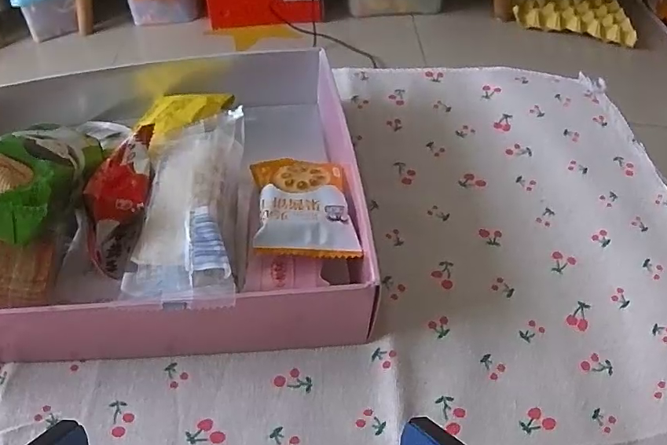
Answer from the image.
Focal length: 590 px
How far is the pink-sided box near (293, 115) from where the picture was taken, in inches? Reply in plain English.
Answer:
The range from the camera to the pink-sided box near (293, 115) is 15.0 in.
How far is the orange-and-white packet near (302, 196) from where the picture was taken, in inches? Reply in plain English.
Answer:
The range from the camera to the orange-and-white packet near (302, 196) is 11.1 in.
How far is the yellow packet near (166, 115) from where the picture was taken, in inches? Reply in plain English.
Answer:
The range from the camera to the yellow packet near (166, 115) is 13.5 in.
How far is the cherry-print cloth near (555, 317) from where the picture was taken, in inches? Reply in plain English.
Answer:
The range from the camera to the cherry-print cloth near (555, 317) is 10.5 in.
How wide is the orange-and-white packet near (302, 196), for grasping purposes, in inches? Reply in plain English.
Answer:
Width-wise, the orange-and-white packet near (302, 196) comes in at 1.7 in.
